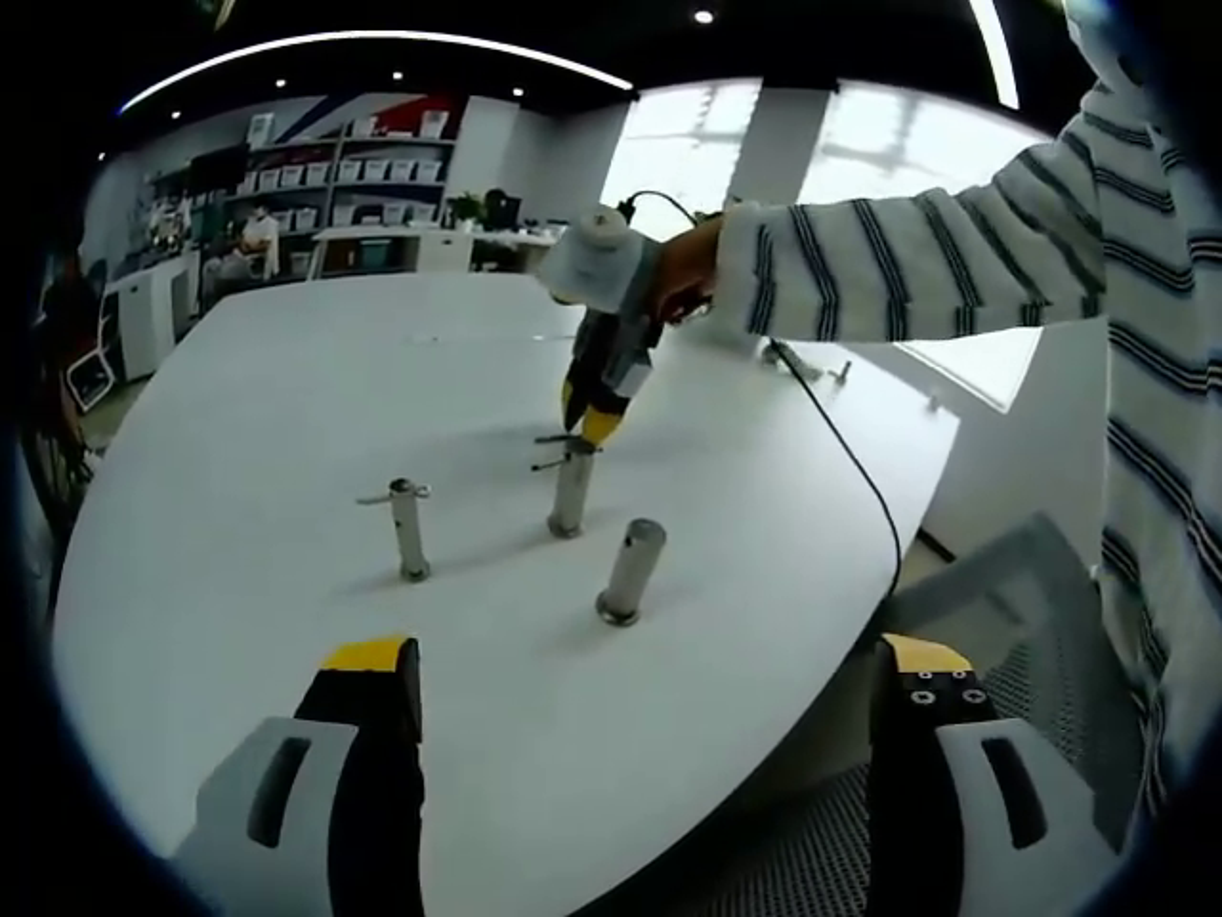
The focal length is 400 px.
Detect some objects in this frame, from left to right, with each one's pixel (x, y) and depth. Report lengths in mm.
- white storage box: [375, 169], 2935 mm
- white storage box: [394, 213], 3451 mm
- white storage box: [401, 170], 3166 mm
- white storage box: [422, 213], 3669 mm
- white storage box: [426, 172], 3377 mm
- white cabinet: [438, 253], 2307 mm
- green potted plant: [466, 209], 2555 mm

